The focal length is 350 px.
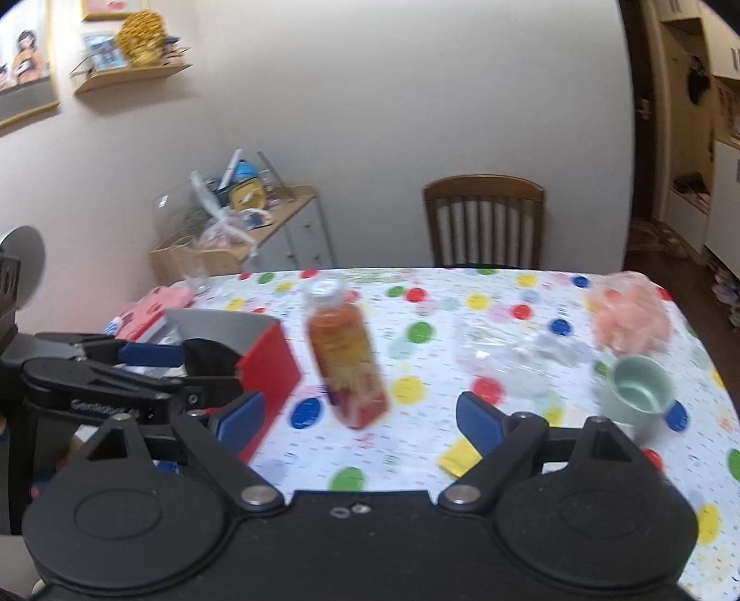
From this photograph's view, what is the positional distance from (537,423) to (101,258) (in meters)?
1.027

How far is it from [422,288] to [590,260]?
0.989 meters

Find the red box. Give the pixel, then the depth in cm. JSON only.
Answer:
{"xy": [271, 364], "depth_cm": 42.1}

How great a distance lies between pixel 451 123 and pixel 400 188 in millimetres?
315

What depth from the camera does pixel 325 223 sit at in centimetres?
137.8

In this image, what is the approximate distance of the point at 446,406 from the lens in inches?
15.79

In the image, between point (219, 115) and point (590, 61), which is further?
point (219, 115)

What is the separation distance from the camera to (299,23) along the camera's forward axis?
2.958ft

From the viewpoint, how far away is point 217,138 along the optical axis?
117.7 cm

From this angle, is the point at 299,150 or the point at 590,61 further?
the point at 299,150

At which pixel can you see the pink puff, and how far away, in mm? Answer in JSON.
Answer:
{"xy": [631, 315], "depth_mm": 344}

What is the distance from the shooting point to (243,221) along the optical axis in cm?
102.3

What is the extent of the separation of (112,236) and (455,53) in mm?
1211

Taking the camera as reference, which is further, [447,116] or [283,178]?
[283,178]

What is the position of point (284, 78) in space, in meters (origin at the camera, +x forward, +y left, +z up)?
(1.045, 0.294, 0.881)

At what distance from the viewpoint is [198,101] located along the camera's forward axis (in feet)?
3.400

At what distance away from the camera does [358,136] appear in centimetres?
113.7

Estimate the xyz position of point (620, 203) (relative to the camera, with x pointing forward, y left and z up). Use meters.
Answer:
(0.990, -0.979, 0.423)

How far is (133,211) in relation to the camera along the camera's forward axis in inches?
33.02
